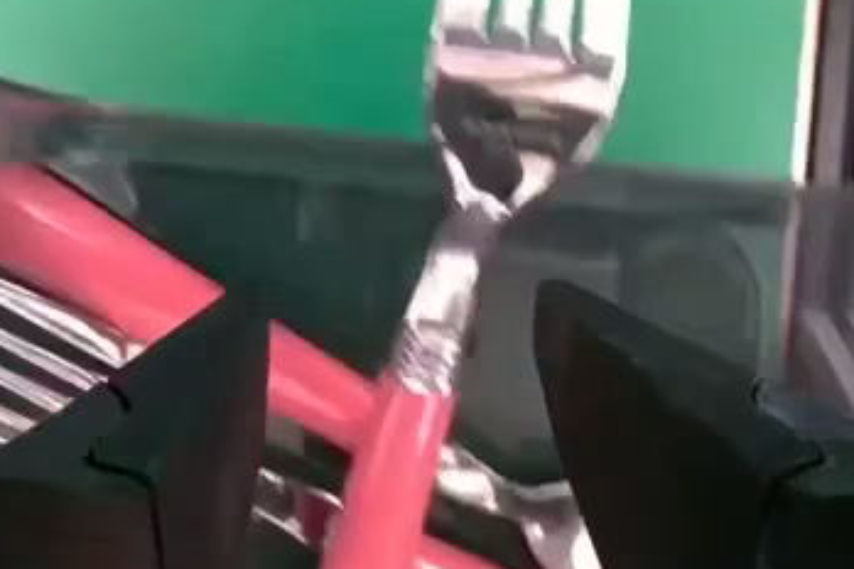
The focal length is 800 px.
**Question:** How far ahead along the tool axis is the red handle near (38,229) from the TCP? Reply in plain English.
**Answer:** Still 3.5 centimeters.

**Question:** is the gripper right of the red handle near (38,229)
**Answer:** yes

